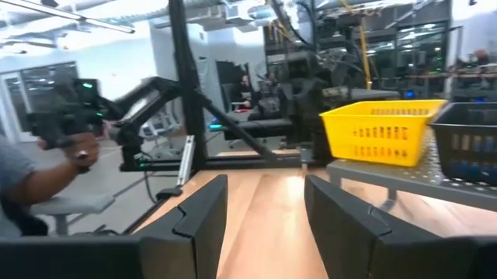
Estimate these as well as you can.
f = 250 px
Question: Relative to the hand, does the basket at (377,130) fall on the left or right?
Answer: Right.

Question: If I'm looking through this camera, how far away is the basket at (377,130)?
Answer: 27.4 cm.

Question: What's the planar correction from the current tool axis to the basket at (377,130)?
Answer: Right 13.1 cm, then down 2.9 cm.

